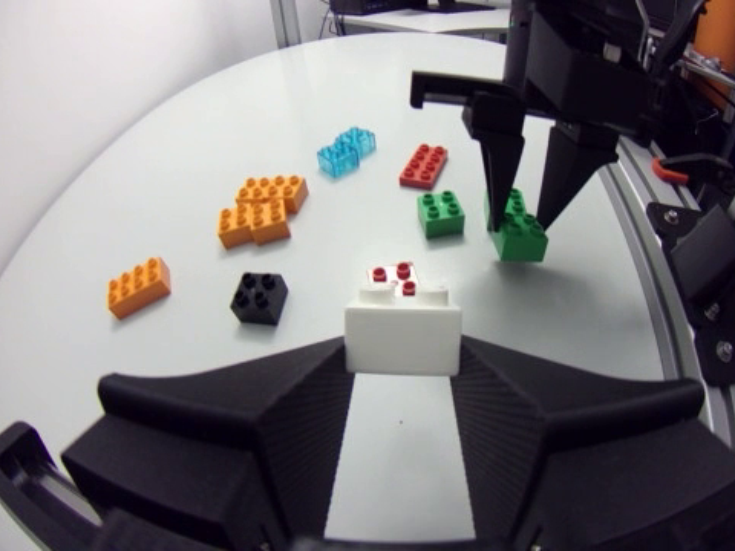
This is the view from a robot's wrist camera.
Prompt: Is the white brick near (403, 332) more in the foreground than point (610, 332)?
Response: yes

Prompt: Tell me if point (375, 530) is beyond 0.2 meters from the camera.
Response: no

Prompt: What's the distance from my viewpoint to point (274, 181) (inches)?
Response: around 12.3 inches

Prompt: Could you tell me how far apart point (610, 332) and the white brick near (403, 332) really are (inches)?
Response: around 7.2 inches

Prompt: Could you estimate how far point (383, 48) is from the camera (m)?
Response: around 0.683 meters

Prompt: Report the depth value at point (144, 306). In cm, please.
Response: around 26.1 centimeters

